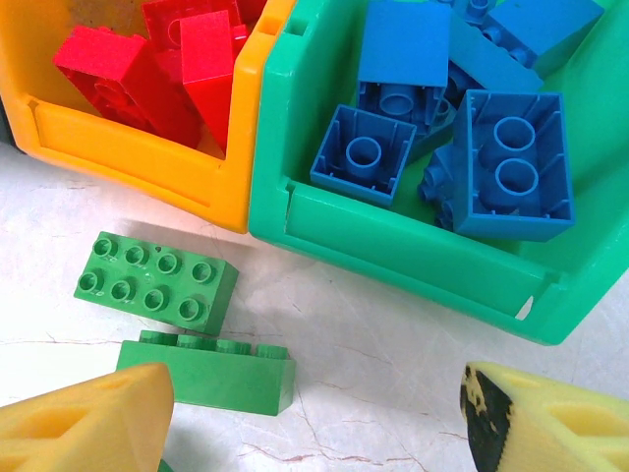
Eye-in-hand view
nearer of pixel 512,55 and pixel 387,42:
Pixel 387,42
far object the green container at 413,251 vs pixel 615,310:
Pixel 615,310
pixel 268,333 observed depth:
173 mm
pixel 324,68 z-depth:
140 mm
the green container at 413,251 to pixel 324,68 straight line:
73 mm
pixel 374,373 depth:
163 mm
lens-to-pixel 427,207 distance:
176 mm
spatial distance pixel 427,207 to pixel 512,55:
76 mm
